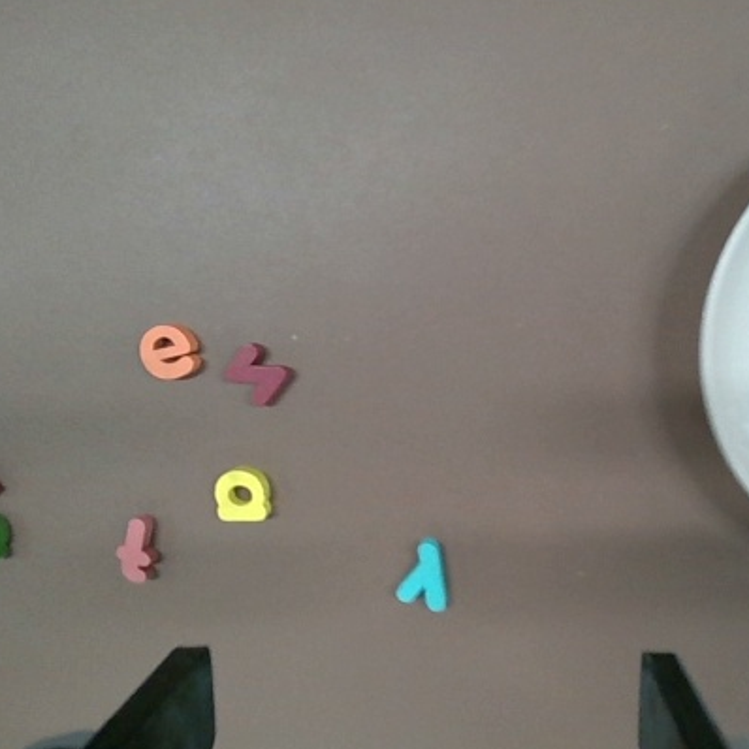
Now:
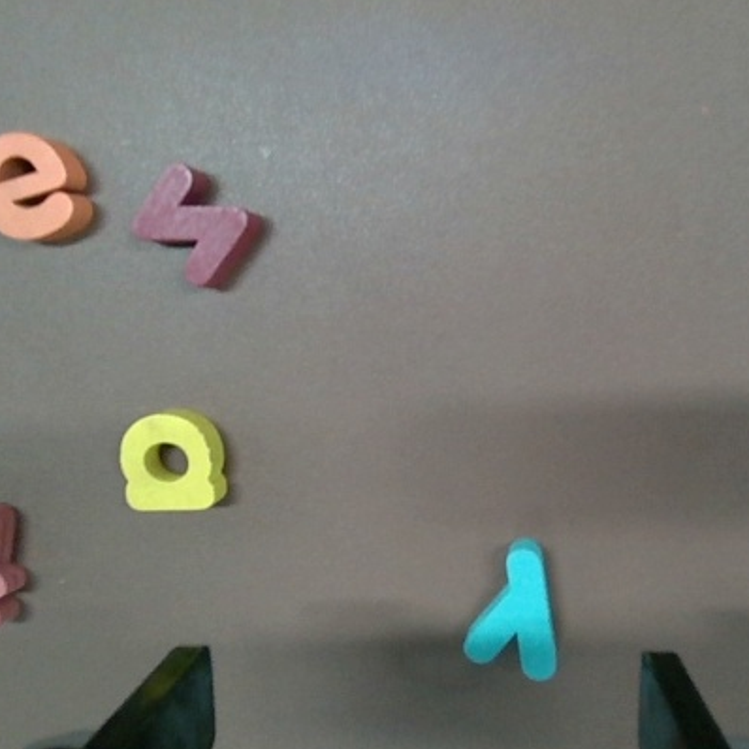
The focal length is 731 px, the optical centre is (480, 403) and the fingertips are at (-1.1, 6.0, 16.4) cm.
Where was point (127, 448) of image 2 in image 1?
[218, 488]
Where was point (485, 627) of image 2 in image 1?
[407, 584]
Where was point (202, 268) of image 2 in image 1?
[261, 396]
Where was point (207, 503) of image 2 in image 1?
[261, 517]
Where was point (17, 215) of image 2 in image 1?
[163, 366]
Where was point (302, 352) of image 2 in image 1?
[313, 438]
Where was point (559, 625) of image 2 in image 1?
[448, 583]
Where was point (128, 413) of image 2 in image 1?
[218, 468]
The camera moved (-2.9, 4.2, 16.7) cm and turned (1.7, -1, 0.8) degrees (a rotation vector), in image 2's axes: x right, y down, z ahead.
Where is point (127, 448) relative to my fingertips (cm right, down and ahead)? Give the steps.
Match in image 1: (218, 488)
Lens distortion: small
Corrected for the turn = (218, 488) rotated by (-1.7, 1, -0.8) degrees = (233, 513)
Shift in x = 233 − 127 = 106 px
Pixels from centre = 233 − 480 = -247 px
Depth = (focal length × move right − pixels from centre × move ahead) / shift = (731 × (-2.9) − (-247) × 16.7) / 106 = (-2119.9 − (-4124.9)) / 106 = 2005 / 106 = 18.9 cm
Right of the camera = (x − centre x) × depth / focal length = (127 − 480) × 18.9 / 731 = -9.1 cm
Down from the camera = (y − centre y) × depth / focal length = (448 − 403) × 18.9 / 731 = 1.2 cm
From the fingertips = (right, down, depth) − fingertips = (-9.1, 1.2, 18.9) − (-1.1, 6.0, 16.4) = (-8.0, -4.8, 2.5) cm
Between the fingers? no
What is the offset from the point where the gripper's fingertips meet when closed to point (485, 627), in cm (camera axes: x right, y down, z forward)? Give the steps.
Match in image 1: (407, 584)
Lens distortion: small
Corrected for the turn = (407, 584) rotated by (-1.7, 1, -0.8) degrees = (422, 608)
Shift in x = 422 − 485 = -63 px
Pixels from centre = 422 − 480 = -58 px
Depth = (focal length × move right − pixels from centre × move ahead) / shift = (731 × (-2.9) − (-58) × 16.7) / (-63) = (-2119.9 − (-968.6)) / (-63) = -1151.3 / (-63) = 18.3 cm
Right of the camera = (x − centre x) × depth / focal length = (485 − 480) × 18.3 / 731 = 0.1 cm
Down from the camera = (y − centre y) × depth / focal length = (627 − 403) × 18.3 / 731 = 5.6 cm
From the fingertips = (right, down, depth) − fingertips = (0.1, 5.6, 18.3) − (-1.1, 6.0, 16.4) = (1.2, -0.4, 1.9) cm
Between the fingers? no
